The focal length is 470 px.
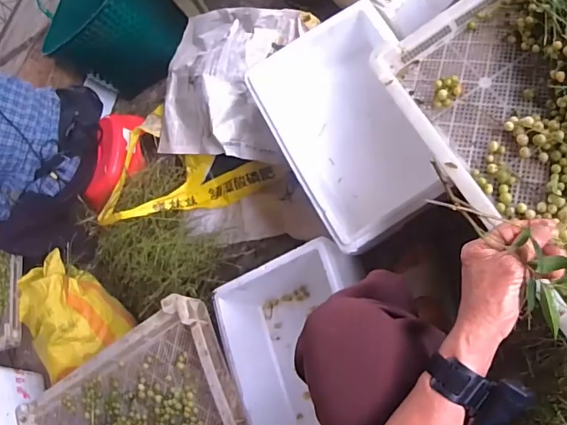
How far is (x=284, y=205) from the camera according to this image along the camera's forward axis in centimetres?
119.9

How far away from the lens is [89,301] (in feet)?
3.920

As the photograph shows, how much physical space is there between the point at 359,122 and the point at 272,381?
0.636 m

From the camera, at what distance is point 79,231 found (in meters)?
1.352

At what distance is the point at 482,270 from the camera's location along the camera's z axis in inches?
16.67

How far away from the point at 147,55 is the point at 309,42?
89.1 centimetres

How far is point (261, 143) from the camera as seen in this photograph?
114.5 cm

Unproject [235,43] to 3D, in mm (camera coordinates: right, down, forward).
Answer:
(-128, -390, 1069)

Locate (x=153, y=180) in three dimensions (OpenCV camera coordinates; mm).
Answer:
(-362, -80, 1261)

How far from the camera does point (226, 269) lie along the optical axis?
121.2cm

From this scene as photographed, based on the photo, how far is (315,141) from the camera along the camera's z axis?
3.519ft

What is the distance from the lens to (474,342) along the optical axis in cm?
40.4

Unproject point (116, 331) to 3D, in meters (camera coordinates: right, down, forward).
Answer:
(-0.471, 0.318, 1.205)

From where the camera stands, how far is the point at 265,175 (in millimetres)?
1230

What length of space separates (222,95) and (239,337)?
544mm
